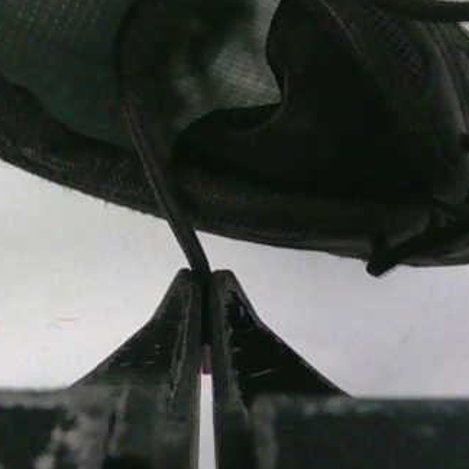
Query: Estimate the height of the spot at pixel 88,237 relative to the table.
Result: About 0.0 cm.
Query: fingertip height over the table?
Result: About 8.8 cm.
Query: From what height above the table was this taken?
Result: About 18.6 cm.
